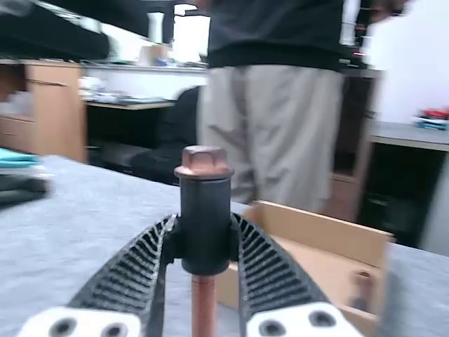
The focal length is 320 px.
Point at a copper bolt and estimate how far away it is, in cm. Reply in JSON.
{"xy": [203, 284], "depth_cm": 13.0}
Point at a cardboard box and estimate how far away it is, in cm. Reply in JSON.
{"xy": [332, 248], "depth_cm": 36.2}
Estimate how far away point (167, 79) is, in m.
2.079
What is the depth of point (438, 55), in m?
1.347
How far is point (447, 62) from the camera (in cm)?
133.2
